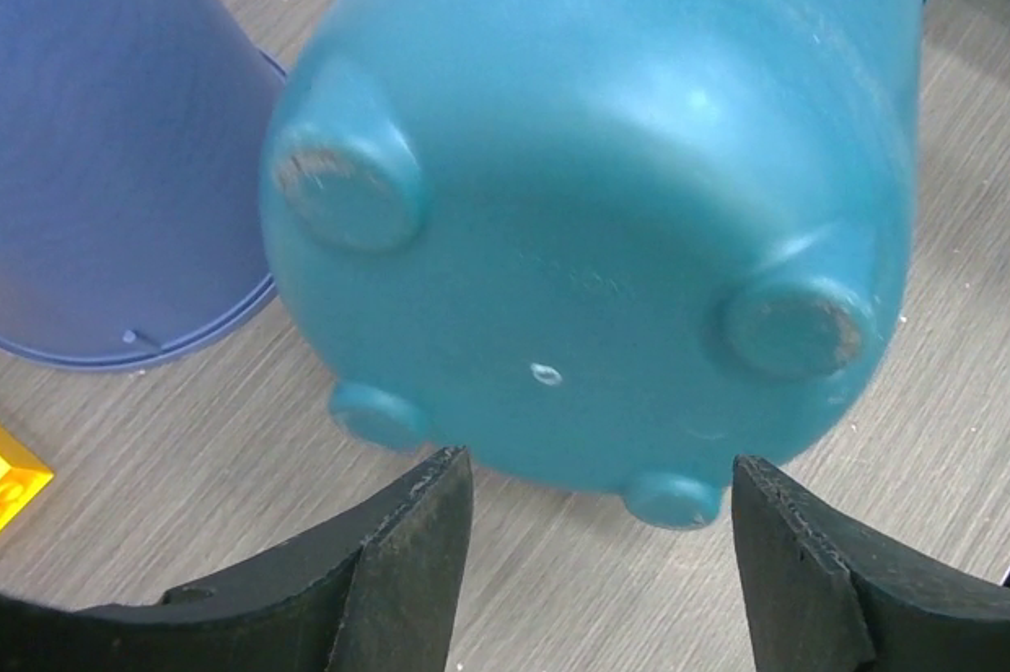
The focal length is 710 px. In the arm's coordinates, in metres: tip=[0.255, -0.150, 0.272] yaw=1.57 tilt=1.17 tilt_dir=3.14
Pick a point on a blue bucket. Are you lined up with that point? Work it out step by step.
Blue bucket: at (100, 90)
Spot straight below the gripper: (601, 547)
Gap right in the picture ≈ -0.202 m
Gap up in the picture ≈ 0.166 m
Picture right, in the arm's axes = (cos(yaw), sin(yaw)) = (cos(1.57), sin(1.57)) = (0.001, 1.000)
Picture up, in the arm's axes = (-sin(yaw), cos(yaw)) = (-1.000, 0.001)
Move = gap right × picture right + gap up × picture up = -0.202 × (0.001, 1.000) + 0.166 × (-1.000, 0.001) = (-0.166, -0.202) m
Goal = tip + move = (0.255, -0.150) + (-0.166, -0.202) = (0.089, -0.352) m
Distance to move = √((-0.166)² + (-0.202)²) = 0.261 m
Lined up (within 0.02 m)? 0.261 ≥ 0.02, so no
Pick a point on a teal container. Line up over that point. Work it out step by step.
Teal container: at (588, 171)
Spot straight below the gripper: (601, 547)
Gap right in the picture ≈ -0.002 m
Gap up in the picture ≈ 0.061 m
Picture right, in the arm's axes = (cos(yaw), sin(yaw)) = (cos(1.57), sin(1.57)) = (0.001, 1.000)
Picture up, in the arm's axes = (-sin(yaw), cos(yaw)) = (-1.000, 0.001)
Move = gap right × picture right + gap up × picture up = -0.002 × (0.001, 1.000) + 0.061 × (-1.000, 0.001) = (-0.061, -0.002) m
Goal = tip + move = (0.255, -0.150) + (-0.061, -0.002) = (0.194, -0.152) m
Distance to move = √((-0.061)² + (-0.002)²) = 0.061 m
Lined up before moving (within 0.02 m)? 0.061 ≥ 0.02, so no
